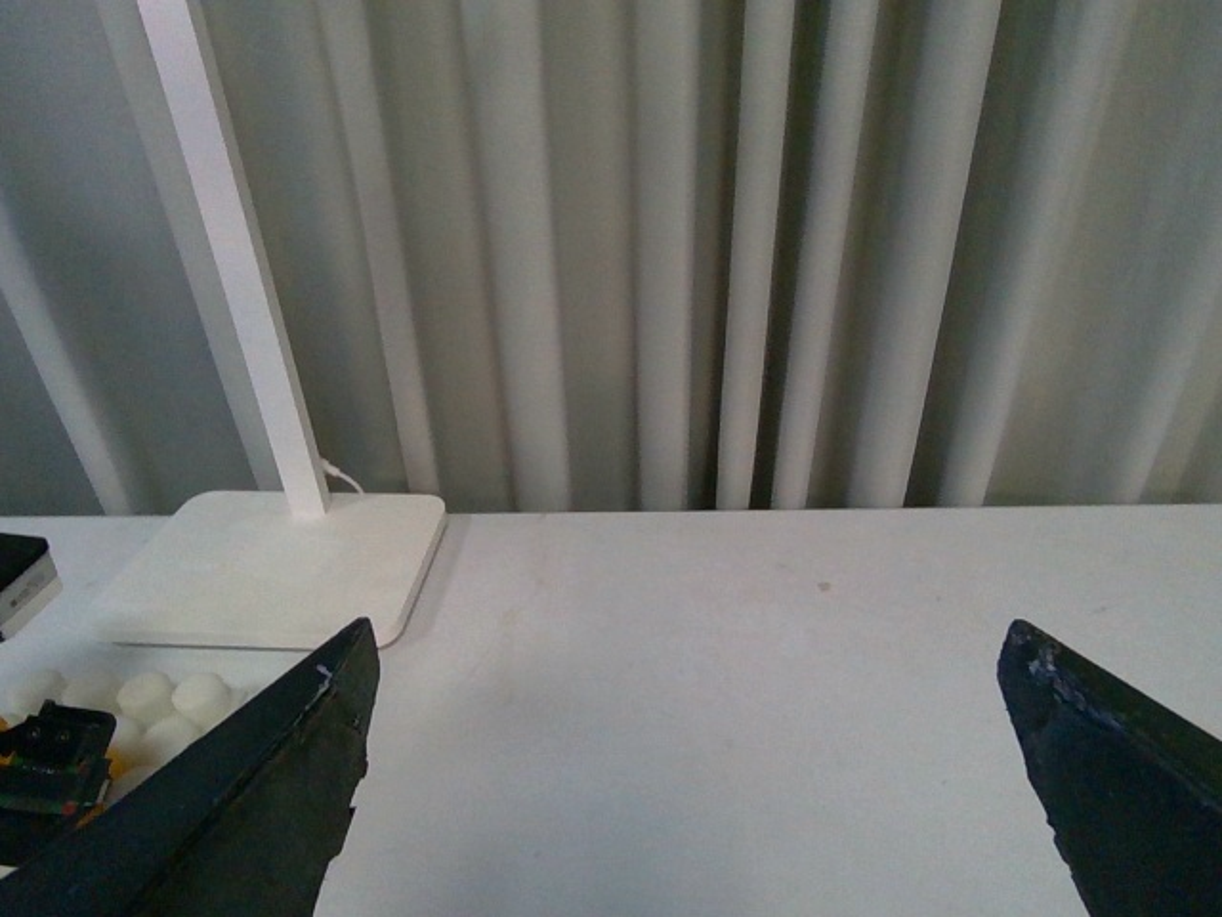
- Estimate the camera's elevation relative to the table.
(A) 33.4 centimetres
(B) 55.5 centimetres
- A
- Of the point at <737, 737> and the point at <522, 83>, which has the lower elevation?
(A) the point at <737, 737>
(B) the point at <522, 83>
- A
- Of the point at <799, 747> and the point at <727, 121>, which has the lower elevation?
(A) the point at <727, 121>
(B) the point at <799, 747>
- B
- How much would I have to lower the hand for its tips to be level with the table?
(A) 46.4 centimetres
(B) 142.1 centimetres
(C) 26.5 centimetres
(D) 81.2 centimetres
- C
